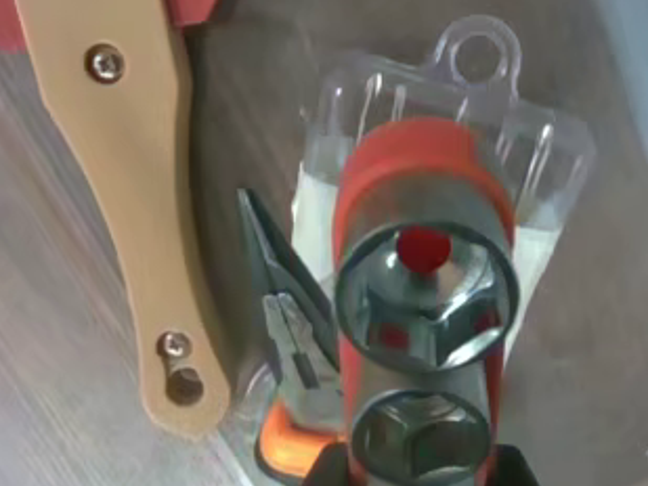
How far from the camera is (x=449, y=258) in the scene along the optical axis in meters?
0.072

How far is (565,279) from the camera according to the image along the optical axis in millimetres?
205

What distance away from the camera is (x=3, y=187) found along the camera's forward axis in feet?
0.675

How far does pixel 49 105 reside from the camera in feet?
0.585

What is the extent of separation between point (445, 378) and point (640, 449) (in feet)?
0.603

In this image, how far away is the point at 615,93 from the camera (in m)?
0.188

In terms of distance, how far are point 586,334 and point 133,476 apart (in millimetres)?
153

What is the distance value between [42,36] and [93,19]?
0.013m

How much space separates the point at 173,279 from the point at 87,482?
3.47 inches

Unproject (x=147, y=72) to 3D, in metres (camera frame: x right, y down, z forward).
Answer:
(-0.043, -0.043, 0.175)

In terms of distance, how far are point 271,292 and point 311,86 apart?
7.1 centimetres

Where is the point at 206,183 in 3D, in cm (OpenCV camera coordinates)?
(-3.3, -1.7, 20.2)

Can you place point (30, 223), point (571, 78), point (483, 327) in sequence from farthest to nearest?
1. point (30, 223)
2. point (571, 78)
3. point (483, 327)

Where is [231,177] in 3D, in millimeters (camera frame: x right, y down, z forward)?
(-26, -19, 201)

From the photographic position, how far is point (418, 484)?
0.075 metres

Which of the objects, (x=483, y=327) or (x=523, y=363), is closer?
(x=483, y=327)

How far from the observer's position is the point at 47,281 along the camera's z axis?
0.213 metres

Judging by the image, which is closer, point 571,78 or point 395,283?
point 395,283

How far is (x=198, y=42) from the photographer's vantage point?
190mm

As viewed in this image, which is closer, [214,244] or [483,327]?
[483,327]

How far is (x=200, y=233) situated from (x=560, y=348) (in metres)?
0.118

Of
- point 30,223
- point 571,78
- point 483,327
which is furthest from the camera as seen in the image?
point 30,223

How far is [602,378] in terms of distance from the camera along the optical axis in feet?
0.701
